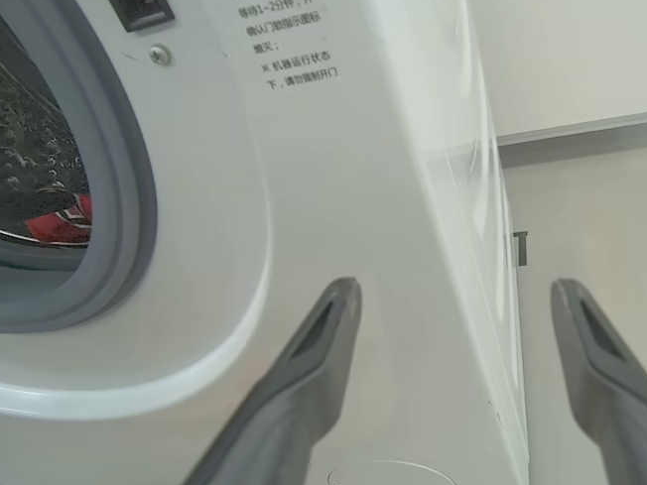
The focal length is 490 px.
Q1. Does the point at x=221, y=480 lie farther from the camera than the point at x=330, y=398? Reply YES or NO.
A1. NO

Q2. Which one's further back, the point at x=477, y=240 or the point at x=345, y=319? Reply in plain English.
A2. In terms of distance to the camera, between the point at x=477, y=240 and the point at x=345, y=319 the larger belongs to the point at x=477, y=240.

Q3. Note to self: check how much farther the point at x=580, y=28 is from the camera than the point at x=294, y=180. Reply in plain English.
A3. Subtracting the depth of the point at x=294, y=180 from that of the point at x=580, y=28 gives 44.3 centimetres.

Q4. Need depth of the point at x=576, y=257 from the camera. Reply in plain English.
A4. The point at x=576, y=257 appears at a camera distance of 63.9 centimetres.

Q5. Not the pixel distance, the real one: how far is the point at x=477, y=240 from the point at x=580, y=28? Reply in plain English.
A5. Measured in 3D, the distance from the point at x=477, y=240 to the point at x=580, y=28 is 53.8 centimetres.

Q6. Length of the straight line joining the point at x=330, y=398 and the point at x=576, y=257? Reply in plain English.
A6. The point at x=330, y=398 and the point at x=576, y=257 are 65.4 centimetres apart.

